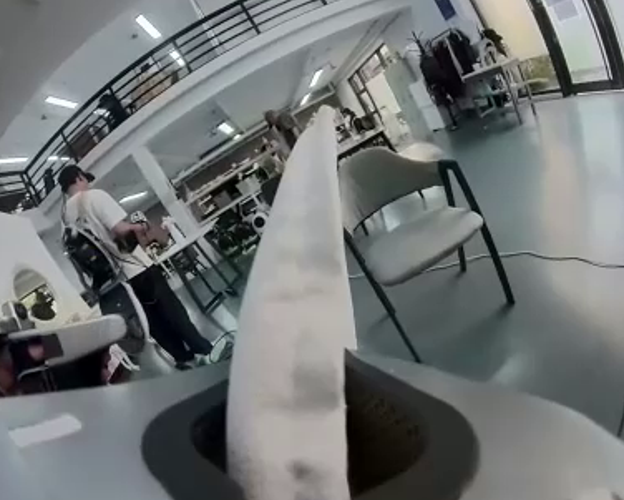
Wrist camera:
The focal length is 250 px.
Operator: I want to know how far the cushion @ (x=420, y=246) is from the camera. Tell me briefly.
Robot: 0.81 m, roughly.
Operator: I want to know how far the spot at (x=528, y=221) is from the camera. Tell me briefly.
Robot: 1.15 m, roughly.
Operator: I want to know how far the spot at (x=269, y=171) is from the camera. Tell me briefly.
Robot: 4.11 m, roughly.
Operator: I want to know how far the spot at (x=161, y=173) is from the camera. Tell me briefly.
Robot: 3.71 m, roughly.
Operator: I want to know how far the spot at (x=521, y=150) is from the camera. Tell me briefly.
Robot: 1.82 m, roughly.
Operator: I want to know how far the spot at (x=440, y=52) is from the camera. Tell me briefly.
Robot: 2.91 m, roughly.
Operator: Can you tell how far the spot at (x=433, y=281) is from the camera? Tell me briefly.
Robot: The spot at (x=433, y=281) sits about 1.26 m away.
